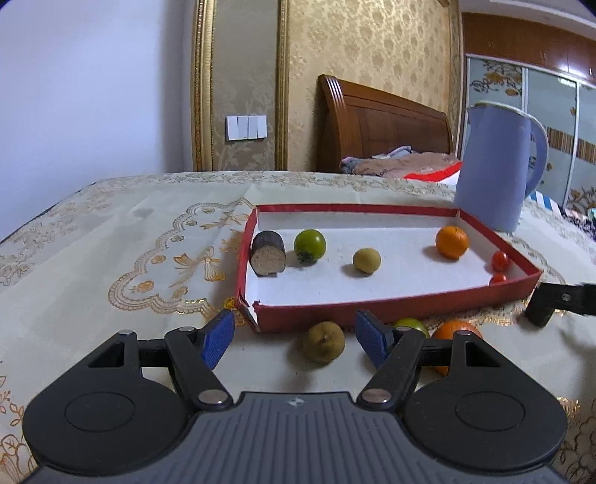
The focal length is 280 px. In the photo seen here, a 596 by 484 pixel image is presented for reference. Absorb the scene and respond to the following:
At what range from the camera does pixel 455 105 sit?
236.7 centimetres

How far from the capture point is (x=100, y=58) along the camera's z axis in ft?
1.837

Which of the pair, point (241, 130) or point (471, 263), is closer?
point (471, 263)

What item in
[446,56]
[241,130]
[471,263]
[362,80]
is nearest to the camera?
[471,263]

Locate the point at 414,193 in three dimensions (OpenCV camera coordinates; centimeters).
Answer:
(26.3, -11.9, 57.1)

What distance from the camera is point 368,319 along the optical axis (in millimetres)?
122

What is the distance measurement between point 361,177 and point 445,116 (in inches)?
89.20

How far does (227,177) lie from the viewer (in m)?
0.619

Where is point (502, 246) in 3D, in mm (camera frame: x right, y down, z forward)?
(273, -1, 293)

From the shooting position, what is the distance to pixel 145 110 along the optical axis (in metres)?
0.757

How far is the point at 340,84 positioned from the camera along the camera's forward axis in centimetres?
118.7

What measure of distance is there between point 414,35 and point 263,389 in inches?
94.70

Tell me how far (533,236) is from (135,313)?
640 millimetres

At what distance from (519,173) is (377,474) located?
1.787 feet

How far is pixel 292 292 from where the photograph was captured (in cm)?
25.1

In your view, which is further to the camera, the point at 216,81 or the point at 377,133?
the point at 377,133

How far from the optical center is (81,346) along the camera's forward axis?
6.55 inches

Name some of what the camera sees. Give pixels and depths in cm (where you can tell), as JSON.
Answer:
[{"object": "embroidered cream cloth", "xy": [112, 260], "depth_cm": 28.3}, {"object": "blue kettle", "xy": [495, 167], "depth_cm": 38.3}, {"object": "green fruit", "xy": [412, 324]}, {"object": "brown-green fruit", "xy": [323, 341], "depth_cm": 17.3}, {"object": "red tray", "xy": [391, 309], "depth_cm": 19.9}, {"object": "tan fruit", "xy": [367, 261], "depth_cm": 27.2}]
